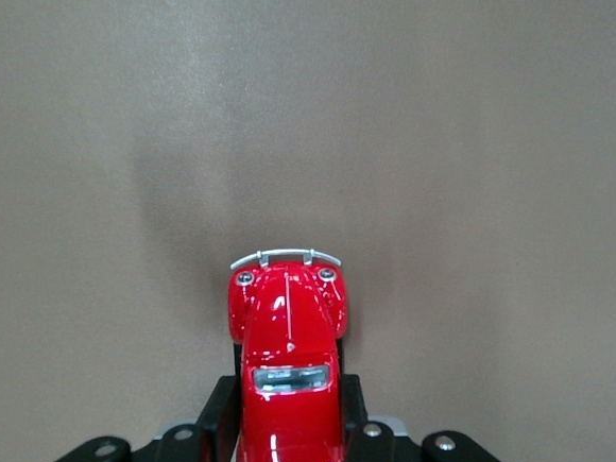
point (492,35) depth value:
16.8 cm
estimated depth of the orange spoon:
orange spoon not found
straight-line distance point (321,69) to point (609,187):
13.4 cm
